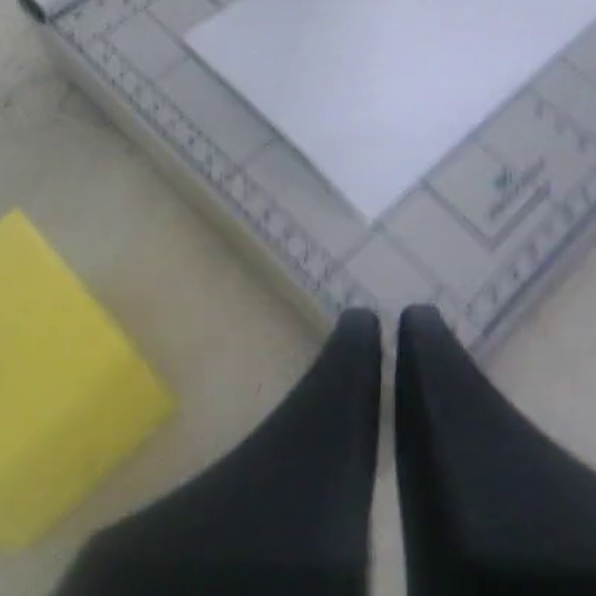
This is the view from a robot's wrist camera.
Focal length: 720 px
<question>Please say whether the yellow cube lies to the right of the robot's hand. Answer yes or no.</question>
<answer>No.</answer>
<question>how much further does the gripper need to advance to be level with the white paper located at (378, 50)
Measure in millimetres. Roughly is fine.</question>
<answer>Roughly 190 mm.</answer>
<question>What is the depth value of the yellow cube in millimetres? Roughly is fine.</question>
<answer>Roughly 191 mm.</answer>
